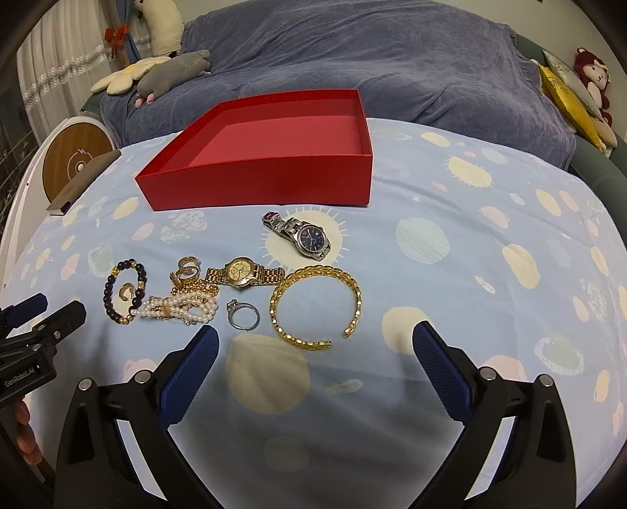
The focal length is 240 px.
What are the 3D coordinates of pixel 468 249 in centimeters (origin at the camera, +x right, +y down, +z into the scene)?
(12.7, -0.4, 16.9)

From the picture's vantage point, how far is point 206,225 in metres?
0.207

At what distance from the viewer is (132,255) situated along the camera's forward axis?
0.191 m

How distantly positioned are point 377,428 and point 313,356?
56 millimetres

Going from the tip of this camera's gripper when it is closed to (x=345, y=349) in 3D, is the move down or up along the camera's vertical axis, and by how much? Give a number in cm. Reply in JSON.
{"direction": "down", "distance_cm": 1.9}

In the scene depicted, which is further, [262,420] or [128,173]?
[128,173]

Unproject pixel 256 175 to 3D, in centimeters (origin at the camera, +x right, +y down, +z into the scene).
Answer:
(-4.8, -6.6, 19.1)

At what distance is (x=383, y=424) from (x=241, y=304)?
115mm

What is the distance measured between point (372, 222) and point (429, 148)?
0.184 metres

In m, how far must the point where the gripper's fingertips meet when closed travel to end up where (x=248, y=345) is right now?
0.046

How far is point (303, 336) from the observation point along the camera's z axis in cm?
13.9

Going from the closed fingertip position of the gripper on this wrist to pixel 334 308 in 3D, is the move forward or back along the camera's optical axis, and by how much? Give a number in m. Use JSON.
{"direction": "forward", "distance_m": 0.021}

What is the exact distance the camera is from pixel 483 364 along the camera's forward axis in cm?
11.3

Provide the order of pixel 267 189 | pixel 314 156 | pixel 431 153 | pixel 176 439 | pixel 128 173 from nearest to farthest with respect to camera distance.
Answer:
pixel 176 439 < pixel 314 156 < pixel 267 189 < pixel 431 153 < pixel 128 173

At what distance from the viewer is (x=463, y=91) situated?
0.572 metres

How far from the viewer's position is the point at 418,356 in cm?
10.5

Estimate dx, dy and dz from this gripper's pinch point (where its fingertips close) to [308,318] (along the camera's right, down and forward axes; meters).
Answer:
(-0.005, 0.003, 0.017)

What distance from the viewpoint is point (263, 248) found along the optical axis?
185 millimetres

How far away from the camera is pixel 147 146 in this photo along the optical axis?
38.5cm

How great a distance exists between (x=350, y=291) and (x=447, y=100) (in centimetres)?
80.1

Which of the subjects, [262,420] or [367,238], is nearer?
[262,420]

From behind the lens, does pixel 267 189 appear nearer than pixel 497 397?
No

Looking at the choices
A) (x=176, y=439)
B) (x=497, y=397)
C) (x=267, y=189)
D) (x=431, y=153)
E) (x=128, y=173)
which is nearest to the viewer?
(x=497, y=397)

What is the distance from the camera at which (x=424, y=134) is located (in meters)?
0.310

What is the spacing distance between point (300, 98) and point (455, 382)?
40.6cm

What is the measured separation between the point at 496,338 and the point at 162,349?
229 millimetres

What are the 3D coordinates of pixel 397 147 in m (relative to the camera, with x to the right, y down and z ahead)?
(0.109, -0.139, 0.278)
